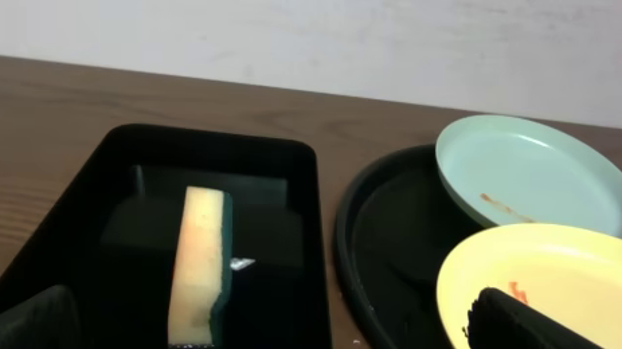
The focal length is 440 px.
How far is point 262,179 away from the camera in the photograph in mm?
417

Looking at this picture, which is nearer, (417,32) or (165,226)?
(165,226)

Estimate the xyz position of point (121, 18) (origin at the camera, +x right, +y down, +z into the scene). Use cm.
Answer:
(-24.7, -20.4, 54.1)

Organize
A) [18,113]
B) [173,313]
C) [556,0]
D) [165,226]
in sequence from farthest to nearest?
[556,0] > [18,113] > [165,226] > [173,313]

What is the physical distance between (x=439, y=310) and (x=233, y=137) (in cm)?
22.4

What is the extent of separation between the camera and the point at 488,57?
57.4 cm

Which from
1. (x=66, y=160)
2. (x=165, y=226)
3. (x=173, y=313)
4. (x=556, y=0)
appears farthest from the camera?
(x=556, y=0)

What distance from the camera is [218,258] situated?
25.2cm

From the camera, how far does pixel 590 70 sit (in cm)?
59.0

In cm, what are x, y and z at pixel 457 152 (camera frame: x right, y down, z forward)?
(14.7, -2.3, 45.4)

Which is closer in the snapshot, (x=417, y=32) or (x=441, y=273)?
(x=441, y=273)

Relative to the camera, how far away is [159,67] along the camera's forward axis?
578mm

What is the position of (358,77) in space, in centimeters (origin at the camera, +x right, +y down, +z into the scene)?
(6.1, -13.0, 58.5)

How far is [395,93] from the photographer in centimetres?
60.0

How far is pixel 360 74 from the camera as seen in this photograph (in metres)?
0.583

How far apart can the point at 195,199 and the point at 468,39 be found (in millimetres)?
429

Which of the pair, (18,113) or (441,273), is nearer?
(441,273)

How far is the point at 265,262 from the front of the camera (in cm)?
33.1

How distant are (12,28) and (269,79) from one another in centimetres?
35.8

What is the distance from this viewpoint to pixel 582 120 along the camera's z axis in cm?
63.2

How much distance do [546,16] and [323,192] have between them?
0.372 m

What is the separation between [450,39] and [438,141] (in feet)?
0.636
